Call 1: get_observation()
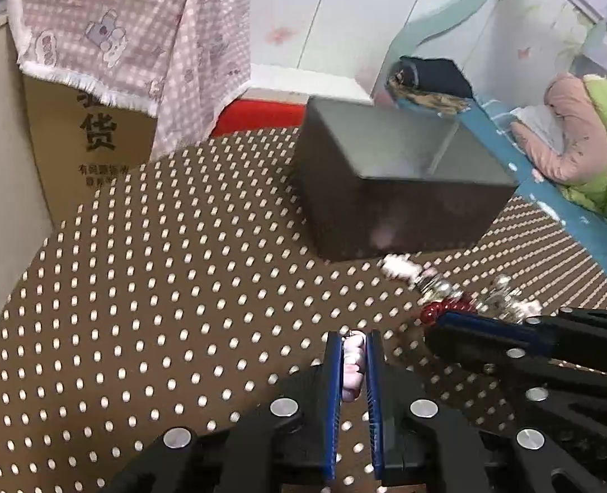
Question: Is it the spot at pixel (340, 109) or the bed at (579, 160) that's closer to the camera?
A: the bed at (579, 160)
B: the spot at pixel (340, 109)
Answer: B

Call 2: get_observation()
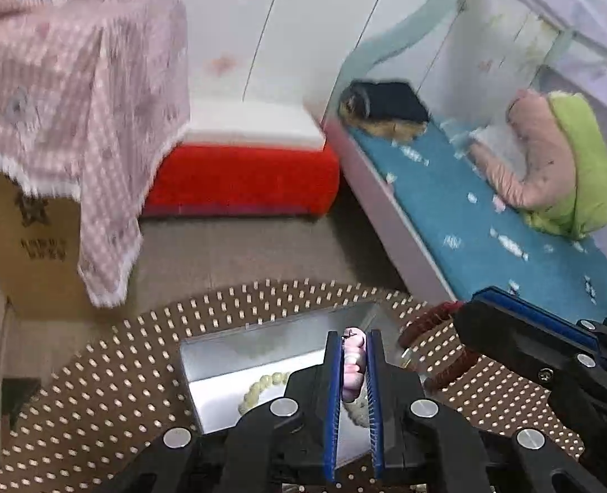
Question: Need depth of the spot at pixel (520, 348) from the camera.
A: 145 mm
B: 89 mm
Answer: B

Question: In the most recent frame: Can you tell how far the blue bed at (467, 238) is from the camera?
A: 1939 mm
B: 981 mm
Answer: B

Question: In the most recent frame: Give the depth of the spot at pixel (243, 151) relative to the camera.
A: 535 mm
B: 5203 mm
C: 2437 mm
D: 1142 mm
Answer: D

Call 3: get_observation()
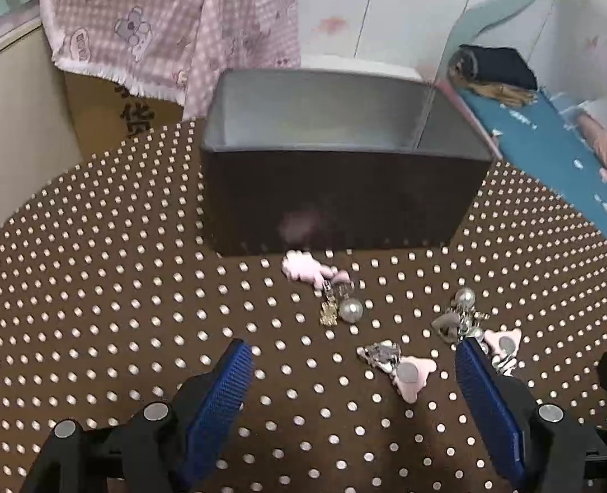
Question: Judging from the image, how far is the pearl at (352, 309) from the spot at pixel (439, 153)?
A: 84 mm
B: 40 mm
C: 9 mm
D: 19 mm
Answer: A

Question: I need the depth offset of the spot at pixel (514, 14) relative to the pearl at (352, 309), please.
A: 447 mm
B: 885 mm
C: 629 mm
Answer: B

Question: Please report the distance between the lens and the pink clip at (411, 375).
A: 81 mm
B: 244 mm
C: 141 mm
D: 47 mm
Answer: C

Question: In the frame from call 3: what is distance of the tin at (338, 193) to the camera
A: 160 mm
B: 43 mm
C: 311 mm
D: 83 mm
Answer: A

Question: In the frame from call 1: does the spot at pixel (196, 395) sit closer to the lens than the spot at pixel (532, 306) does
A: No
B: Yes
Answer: B

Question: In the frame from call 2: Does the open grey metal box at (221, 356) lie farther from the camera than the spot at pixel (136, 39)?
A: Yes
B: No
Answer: B

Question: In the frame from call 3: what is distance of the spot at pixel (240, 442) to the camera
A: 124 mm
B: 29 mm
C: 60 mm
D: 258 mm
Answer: A

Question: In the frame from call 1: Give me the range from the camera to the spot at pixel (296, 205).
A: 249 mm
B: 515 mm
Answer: A

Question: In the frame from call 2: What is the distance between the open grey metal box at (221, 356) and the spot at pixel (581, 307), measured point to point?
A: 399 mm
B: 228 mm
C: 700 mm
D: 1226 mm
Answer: D

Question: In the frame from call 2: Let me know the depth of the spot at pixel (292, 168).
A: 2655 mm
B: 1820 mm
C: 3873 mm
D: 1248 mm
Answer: D

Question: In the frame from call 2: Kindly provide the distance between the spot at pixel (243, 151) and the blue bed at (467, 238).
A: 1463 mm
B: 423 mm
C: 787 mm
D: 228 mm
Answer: C

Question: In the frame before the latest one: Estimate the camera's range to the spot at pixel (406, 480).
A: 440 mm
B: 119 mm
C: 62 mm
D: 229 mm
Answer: C

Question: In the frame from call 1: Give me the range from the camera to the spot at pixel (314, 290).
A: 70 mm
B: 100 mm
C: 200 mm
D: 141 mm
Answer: C

